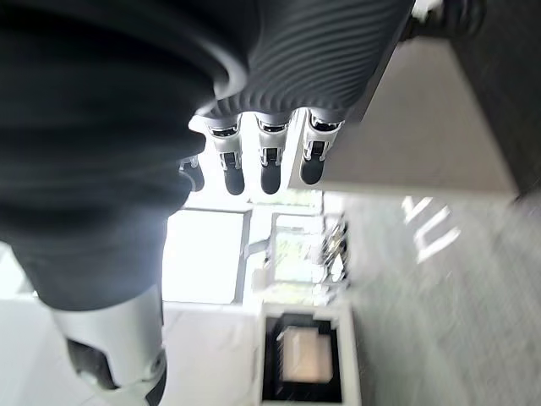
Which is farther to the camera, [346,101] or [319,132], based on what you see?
[319,132]

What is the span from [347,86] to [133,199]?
0.227 feet

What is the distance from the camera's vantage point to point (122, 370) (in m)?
0.067

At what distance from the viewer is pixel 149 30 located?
0.043 metres

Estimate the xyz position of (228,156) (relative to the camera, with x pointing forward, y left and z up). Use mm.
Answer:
(152, 16, 35)

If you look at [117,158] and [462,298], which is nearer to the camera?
[117,158]

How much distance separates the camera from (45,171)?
4.5 centimetres

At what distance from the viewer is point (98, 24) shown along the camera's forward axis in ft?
0.128

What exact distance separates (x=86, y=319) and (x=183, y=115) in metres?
0.050

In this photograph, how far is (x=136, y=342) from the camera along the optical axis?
67mm

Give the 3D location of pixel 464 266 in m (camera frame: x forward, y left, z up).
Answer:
(1.082, -0.839, -0.203)

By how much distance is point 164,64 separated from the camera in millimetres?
47

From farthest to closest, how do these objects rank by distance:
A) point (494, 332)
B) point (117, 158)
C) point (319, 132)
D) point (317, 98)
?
point (494, 332) → point (319, 132) → point (317, 98) → point (117, 158)

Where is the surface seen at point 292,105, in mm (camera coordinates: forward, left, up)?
(87, -11, 36)

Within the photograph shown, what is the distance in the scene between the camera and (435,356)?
1.153 m

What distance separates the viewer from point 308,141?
143 mm

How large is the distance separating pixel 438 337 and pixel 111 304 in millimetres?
1460

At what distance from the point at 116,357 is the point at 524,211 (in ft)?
4.006

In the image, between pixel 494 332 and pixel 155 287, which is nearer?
pixel 155 287

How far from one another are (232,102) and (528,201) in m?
1.182

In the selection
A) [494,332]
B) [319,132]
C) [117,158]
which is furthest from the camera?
[494,332]

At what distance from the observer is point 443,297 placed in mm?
1170

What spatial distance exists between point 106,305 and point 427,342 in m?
1.520
